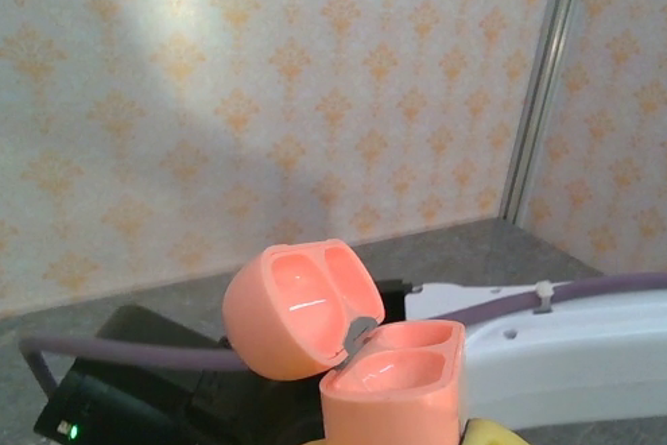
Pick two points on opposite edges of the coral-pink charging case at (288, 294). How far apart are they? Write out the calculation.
Physical size ≈ 2.1 cm
Edge pixels: (258, 257), (342, 361)
Apparent size = sqrt((342 - 258)^2 + (361 - 257)^2) = 134 px
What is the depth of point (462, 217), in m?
1.02
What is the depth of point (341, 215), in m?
0.85
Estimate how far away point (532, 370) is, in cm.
21.4
